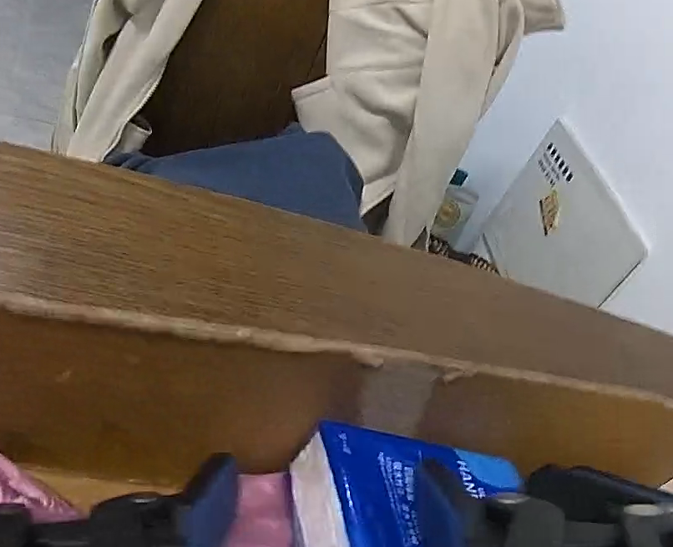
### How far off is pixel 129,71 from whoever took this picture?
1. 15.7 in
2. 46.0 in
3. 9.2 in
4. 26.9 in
4

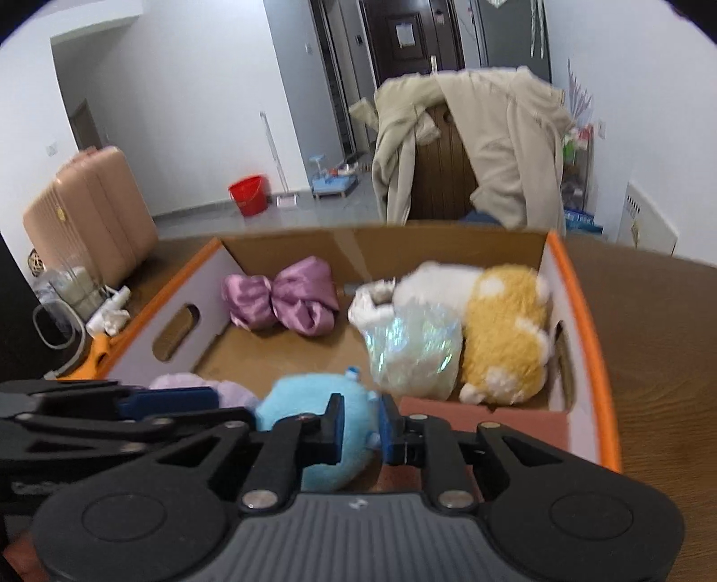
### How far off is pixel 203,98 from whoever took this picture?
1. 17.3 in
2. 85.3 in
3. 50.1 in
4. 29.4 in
2

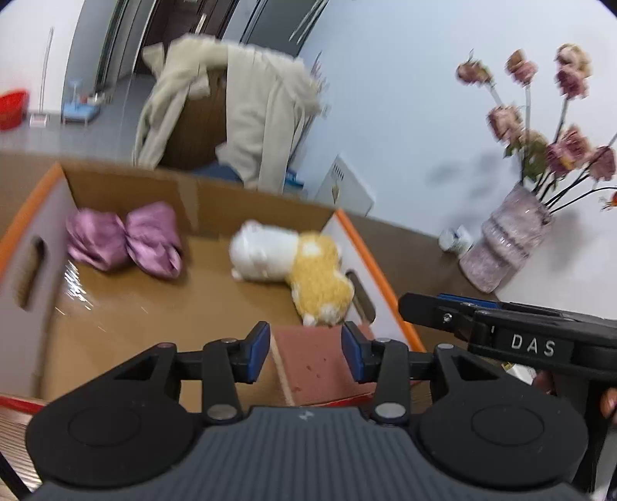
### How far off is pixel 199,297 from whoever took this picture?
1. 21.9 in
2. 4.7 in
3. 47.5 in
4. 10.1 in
4

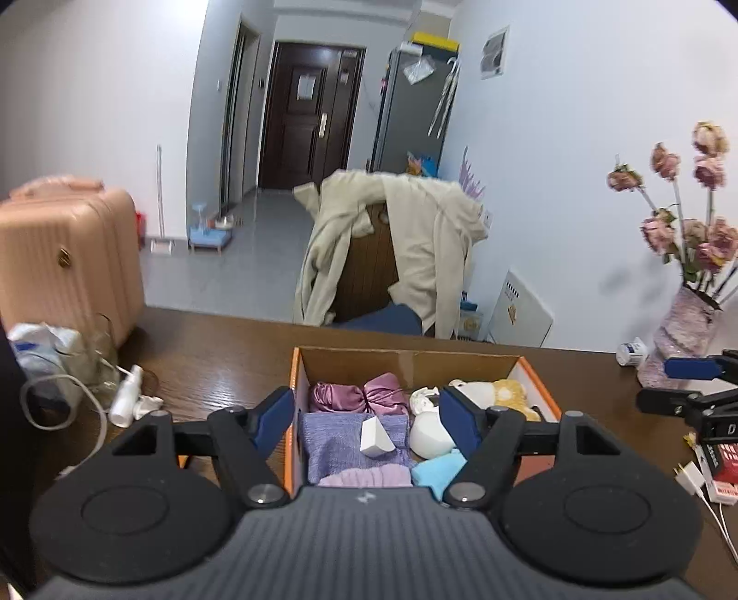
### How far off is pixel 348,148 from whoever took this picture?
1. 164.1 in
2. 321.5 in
1

